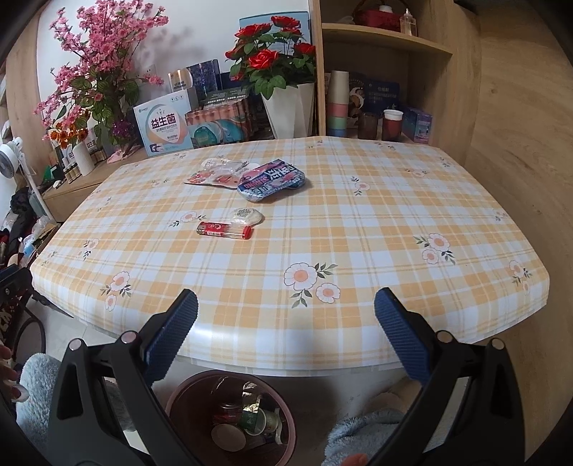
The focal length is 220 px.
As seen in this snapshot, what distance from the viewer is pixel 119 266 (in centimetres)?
28.0

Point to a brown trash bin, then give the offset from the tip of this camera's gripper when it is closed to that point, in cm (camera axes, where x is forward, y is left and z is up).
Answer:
(186, 398), offset (20.4, 21.6, -32.4)

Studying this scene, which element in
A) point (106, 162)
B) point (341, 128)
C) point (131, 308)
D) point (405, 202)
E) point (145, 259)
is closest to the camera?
point (131, 308)

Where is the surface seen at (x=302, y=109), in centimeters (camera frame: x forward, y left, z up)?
(59.5, -4.7, 36.4)

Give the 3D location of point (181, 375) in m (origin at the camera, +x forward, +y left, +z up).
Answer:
(0.556, 0.350, -0.483)

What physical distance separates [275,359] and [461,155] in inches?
32.49

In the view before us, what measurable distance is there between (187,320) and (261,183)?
317mm

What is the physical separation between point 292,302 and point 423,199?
313mm

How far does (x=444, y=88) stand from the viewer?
0.463m

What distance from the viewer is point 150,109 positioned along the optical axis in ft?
2.090

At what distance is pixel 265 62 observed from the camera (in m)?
0.428

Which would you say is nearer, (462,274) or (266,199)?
(462,274)

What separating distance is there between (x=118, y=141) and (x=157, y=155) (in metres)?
0.393

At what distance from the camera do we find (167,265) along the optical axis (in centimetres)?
27.9

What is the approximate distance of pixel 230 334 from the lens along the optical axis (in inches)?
8.07

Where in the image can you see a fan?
(9,161)

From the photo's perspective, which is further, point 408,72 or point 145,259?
point 408,72

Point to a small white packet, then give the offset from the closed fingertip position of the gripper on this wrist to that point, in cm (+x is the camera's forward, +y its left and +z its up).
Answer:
[248, 216], offset (19.7, 5.9, 5.7)

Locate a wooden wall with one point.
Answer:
[519, 143]

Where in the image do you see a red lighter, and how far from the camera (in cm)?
[224,229], 31.5 cm

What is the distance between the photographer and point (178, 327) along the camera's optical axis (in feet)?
0.278

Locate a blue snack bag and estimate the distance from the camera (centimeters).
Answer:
[272, 179], 39.2 centimeters

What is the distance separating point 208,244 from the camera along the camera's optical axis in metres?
0.305
